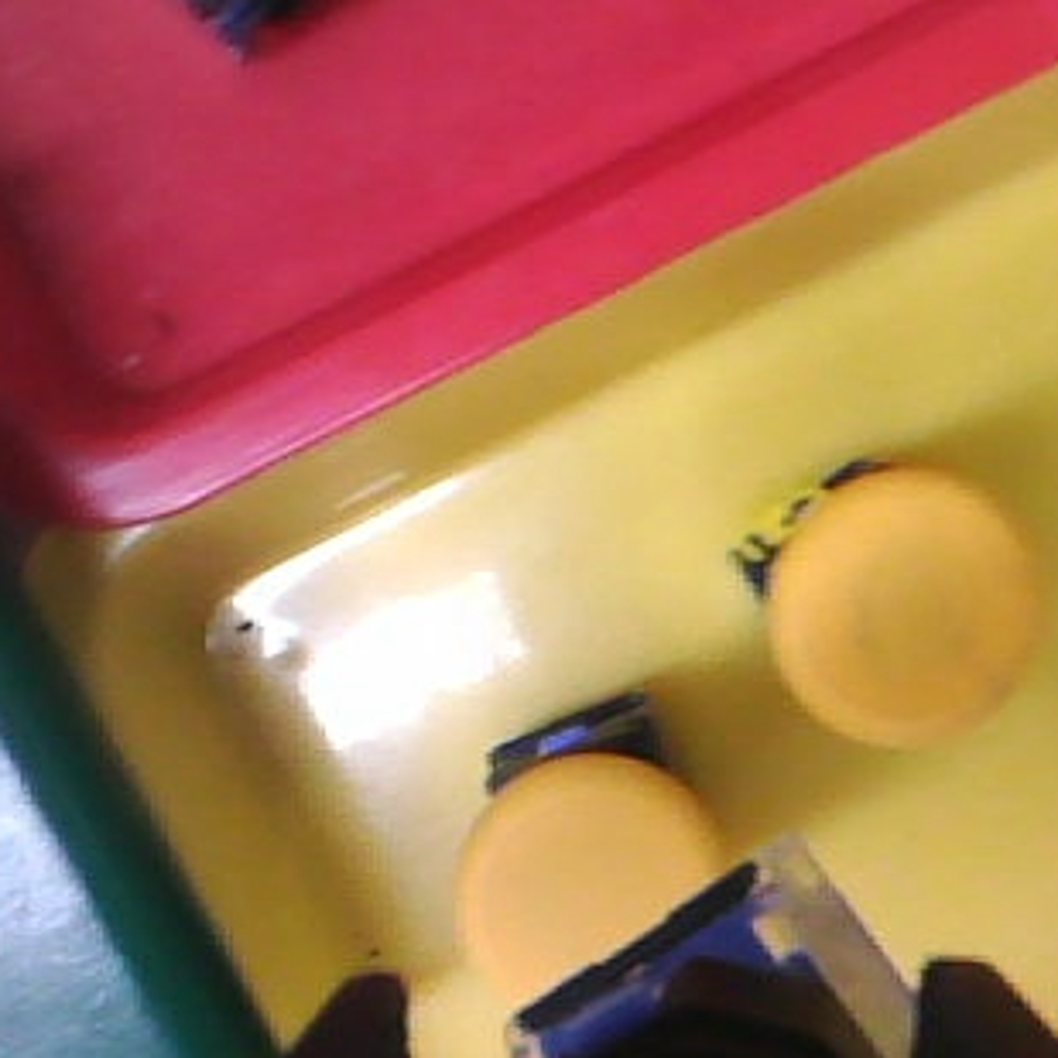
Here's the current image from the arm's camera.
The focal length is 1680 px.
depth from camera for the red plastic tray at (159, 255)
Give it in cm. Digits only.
29.9
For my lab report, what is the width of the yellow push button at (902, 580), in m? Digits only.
0.038
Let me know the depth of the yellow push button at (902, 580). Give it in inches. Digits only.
9.0
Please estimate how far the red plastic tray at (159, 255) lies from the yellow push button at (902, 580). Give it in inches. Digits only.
6.0
